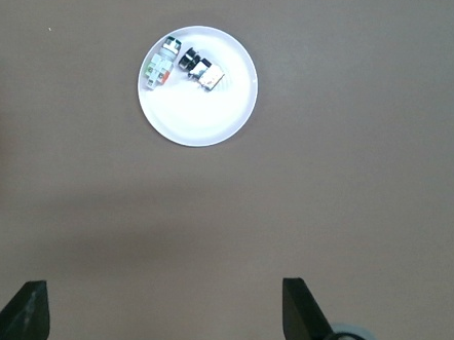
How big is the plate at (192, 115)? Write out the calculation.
Physical size ≈ 18.6 cm
Edge pixels: (197, 26), (197, 146)
Size in pixels = 146 − 26 = 120 px
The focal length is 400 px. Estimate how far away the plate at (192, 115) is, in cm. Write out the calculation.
Depth = focal length × physical size / size in pixels = 400 × 18.6 / 120 = 62.0 cm
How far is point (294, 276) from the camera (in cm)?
64.3
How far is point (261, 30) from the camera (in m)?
0.620
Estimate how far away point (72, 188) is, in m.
0.645
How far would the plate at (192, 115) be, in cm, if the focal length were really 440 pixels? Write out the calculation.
Depth = focal length × physical size / size in pixels = 440 × 18.6 / 120 = 68.2 cm
